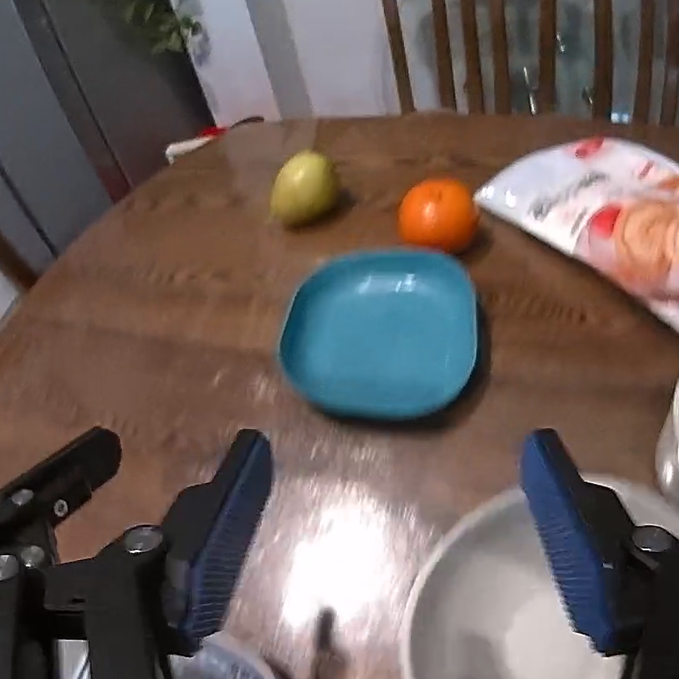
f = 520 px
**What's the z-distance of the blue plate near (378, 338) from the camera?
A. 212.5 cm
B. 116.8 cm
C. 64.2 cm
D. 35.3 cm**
D

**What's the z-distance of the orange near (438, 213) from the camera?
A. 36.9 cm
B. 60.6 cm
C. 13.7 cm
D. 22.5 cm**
A

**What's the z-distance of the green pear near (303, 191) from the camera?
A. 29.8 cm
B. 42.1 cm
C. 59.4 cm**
B

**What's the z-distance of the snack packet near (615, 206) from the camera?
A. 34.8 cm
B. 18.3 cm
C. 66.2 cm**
A

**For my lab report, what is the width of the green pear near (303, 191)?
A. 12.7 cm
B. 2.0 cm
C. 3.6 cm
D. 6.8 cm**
D

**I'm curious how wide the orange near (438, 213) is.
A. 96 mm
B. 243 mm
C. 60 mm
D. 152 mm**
C

